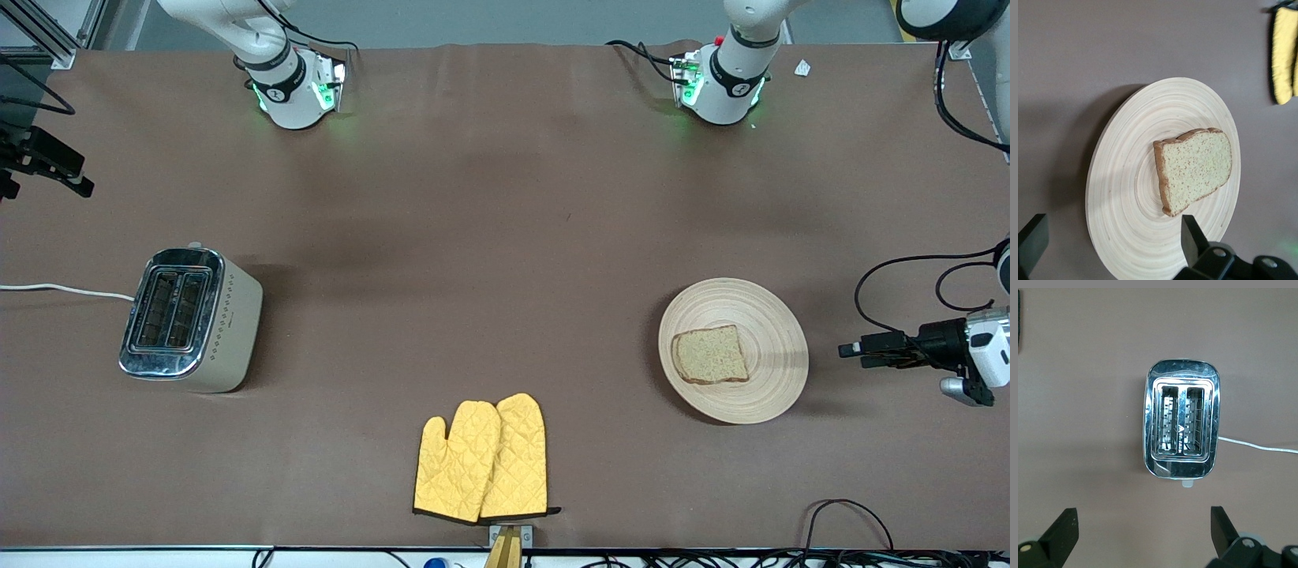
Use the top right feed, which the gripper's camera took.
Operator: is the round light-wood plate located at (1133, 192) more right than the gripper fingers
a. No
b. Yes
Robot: b.
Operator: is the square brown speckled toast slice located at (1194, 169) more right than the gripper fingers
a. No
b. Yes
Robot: b.
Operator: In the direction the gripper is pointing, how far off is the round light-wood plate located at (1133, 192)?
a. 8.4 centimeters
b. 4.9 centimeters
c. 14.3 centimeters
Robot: c.
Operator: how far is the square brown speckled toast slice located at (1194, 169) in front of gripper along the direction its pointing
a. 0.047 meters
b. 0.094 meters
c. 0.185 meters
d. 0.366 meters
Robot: c.
